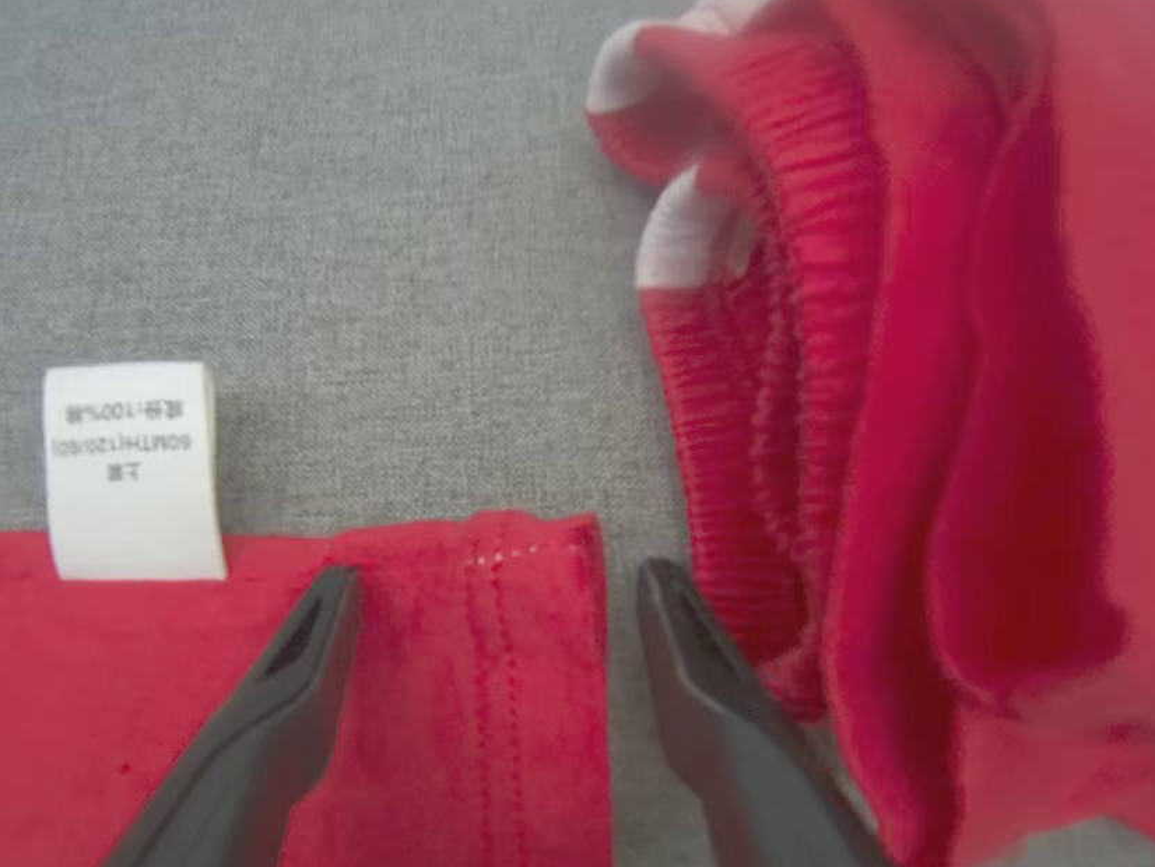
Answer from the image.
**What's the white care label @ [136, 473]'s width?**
About 2.8 cm across.

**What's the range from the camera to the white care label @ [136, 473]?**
10.9 cm or so.

